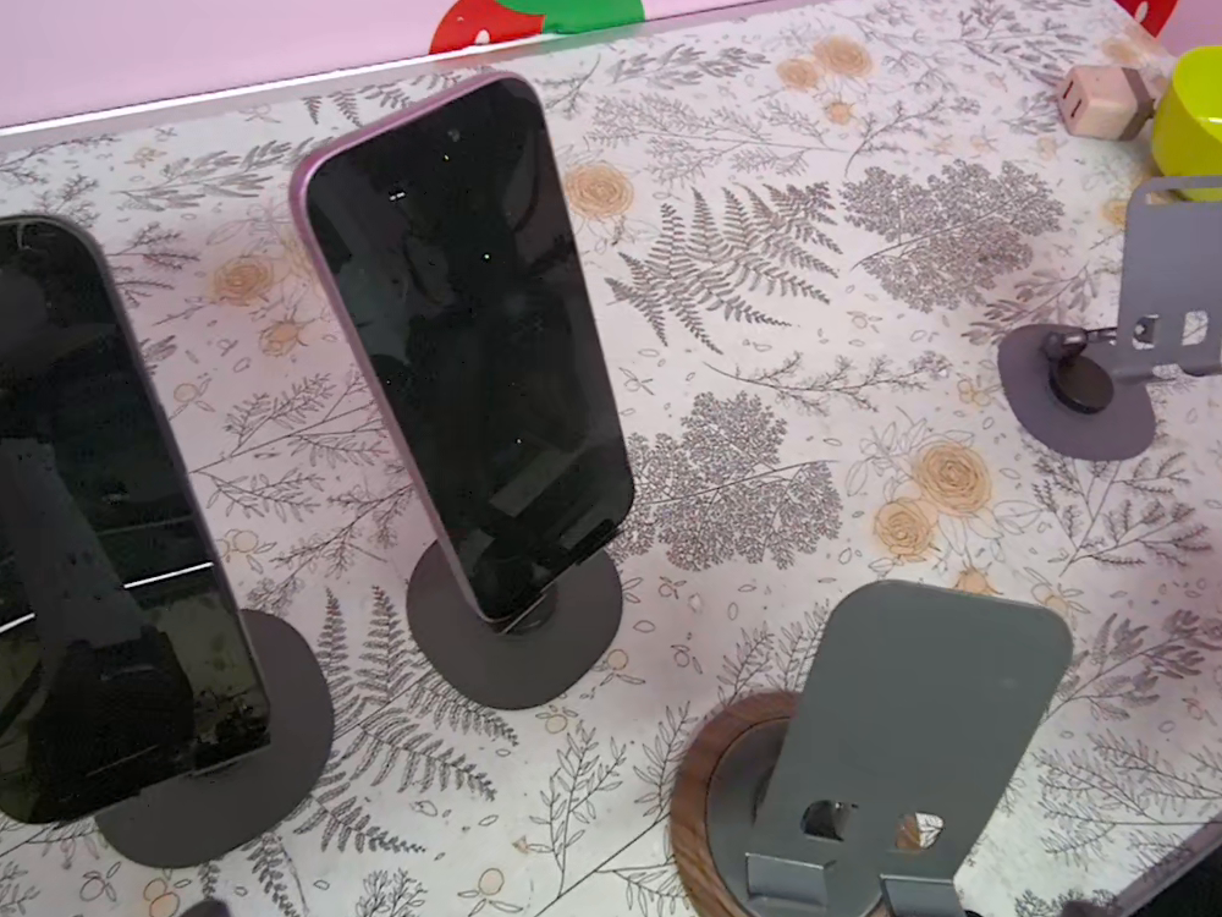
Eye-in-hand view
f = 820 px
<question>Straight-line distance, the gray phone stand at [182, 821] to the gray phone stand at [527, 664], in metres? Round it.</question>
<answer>approx. 0.13 m</answer>
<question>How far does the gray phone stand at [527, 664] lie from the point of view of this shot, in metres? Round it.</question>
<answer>approx. 0.33 m</answer>
